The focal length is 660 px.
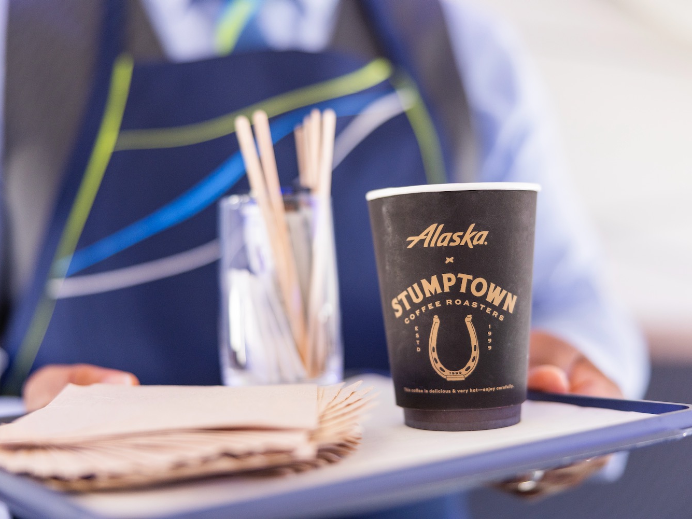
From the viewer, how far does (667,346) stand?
1.33 metres

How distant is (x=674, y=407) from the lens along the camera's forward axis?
33 centimetres

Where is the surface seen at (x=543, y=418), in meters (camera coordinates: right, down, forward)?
(0.11, 0.09, 0.37)

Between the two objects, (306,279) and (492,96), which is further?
(492,96)

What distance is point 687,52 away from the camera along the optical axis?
1.47m

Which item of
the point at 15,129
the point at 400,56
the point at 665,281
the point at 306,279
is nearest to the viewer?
the point at 306,279

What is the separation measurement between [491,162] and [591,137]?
711 millimetres

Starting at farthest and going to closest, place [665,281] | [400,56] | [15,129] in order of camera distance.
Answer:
1. [665,281]
2. [400,56]
3. [15,129]

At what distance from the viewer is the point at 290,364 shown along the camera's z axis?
1.62ft

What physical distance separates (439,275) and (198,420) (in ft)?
0.48

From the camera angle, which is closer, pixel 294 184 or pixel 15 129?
pixel 294 184

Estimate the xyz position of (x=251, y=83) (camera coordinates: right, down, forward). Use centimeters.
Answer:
(-11, -21, 77)

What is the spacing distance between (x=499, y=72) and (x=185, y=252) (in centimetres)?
48

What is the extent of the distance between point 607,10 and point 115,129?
1.22 meters

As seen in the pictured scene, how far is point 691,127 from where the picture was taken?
1471 millimetres

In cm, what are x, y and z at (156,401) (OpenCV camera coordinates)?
(-9, 7, 33)

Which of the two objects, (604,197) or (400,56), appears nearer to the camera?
(400,56)

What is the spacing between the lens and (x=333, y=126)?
49cm

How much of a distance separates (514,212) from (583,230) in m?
0.58

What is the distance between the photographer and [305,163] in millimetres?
567

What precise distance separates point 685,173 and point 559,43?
1.34 feet

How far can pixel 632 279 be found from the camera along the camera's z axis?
1.44 meters

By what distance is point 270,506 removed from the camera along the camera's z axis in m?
0.22
